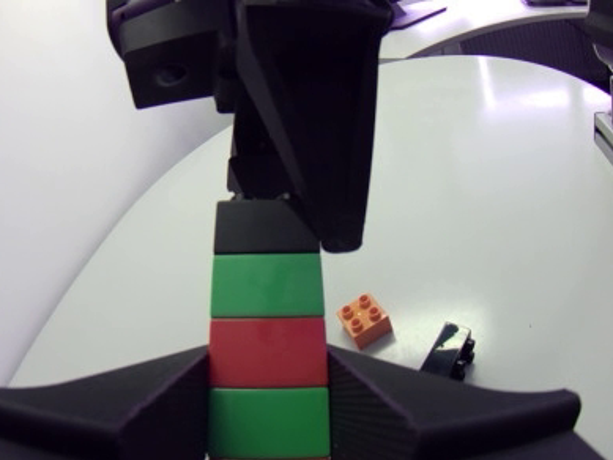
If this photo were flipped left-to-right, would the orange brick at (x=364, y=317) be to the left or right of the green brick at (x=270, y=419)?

Left.

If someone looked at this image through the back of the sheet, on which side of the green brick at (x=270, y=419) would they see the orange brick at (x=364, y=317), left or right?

Left.

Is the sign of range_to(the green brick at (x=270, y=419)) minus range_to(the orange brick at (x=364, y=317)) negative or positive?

Negative.

